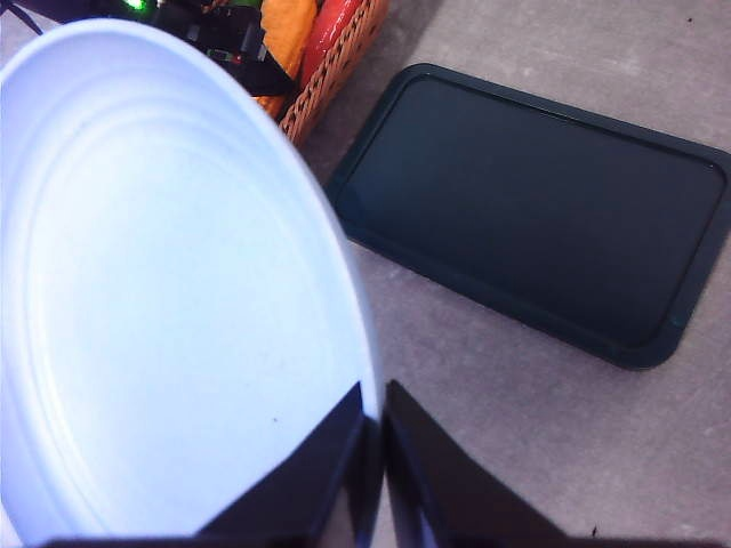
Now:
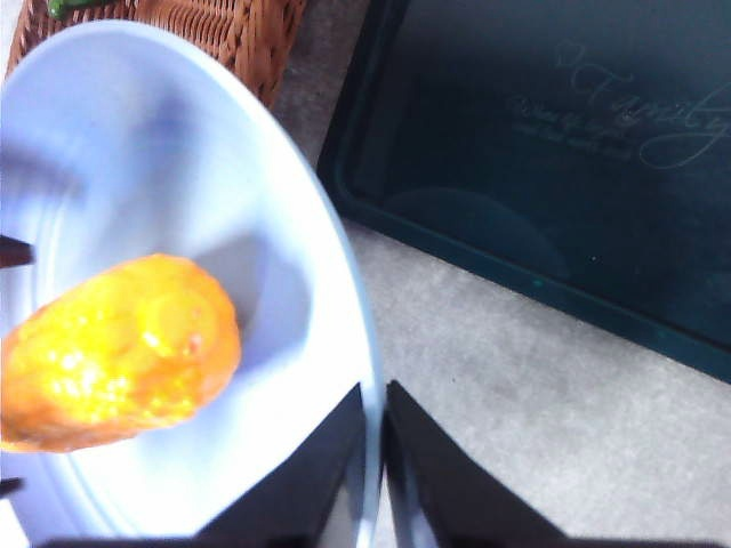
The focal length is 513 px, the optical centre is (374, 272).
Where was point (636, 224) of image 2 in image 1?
[511, 250]
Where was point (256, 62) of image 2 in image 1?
[305, 122]
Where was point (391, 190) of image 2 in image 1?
[369, 218]
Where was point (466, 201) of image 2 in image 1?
[417, 229]
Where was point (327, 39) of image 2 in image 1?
[338, 128]
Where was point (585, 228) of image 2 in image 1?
[484, 250]
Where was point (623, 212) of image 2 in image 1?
[505, 244]
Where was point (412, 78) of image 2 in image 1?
[392, 158]
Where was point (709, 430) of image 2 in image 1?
[543, 365]
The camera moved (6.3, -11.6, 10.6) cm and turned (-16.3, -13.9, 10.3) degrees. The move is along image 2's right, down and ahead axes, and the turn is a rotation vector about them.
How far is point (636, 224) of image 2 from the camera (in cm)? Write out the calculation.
Match in image 1: (511, 250)
Lens distortion: small
Corrected for the turn = (511, 250) rotated by (16.3, 13.9, -10.3) degrees = (649, 45)
Shift in y = 45 - 224 = -179 px
Pixels from centre = 45 - 272 = -227 px
Depth = (focal length * move down - pixels from centre * move ahead) / shift = (513 * (-11.6) - (-227) * 10.6) / (-179) = (-5950.8 - (-2406.2)) / (-179) = -3544.6 / (-179) = 19.8 cm
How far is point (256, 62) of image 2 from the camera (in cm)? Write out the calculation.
Match in image 1: (305, 122)
Lens distortion: small
Corrected for the turn = (305, 122) rotated by (16.3, 13.9, -10.3) degrees = (386, -47)
Shift in x = 386 - 256 = 130 px
Pixels from centre = 386 - 374 = 12 px
Depth = (focal length * move right - pixels from centre * move ahead) / shift = (513 * 6.3 - 12 * 10.6) / 130 = (3231.9 - 127.2) / 130 = 3104.7 / 130 = 23.9 cm
